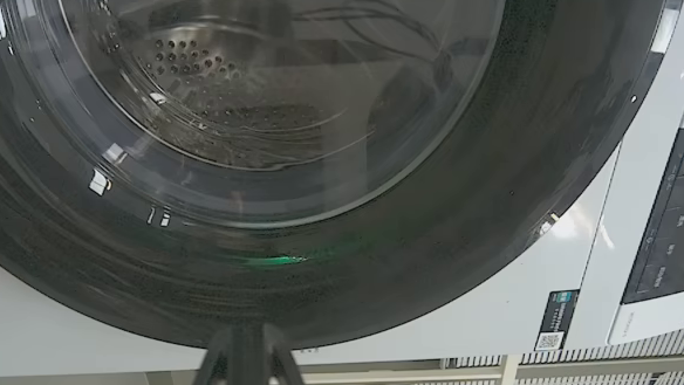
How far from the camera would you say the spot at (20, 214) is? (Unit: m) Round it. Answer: 0.37 metres.
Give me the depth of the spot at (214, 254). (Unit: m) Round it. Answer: 0.43 metres.
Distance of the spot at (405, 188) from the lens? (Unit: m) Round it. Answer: 0.43 metres.
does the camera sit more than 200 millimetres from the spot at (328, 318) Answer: Yes.
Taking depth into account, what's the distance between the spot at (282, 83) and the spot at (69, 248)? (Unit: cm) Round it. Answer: 20 centimetres.
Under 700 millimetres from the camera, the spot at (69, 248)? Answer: Yes.
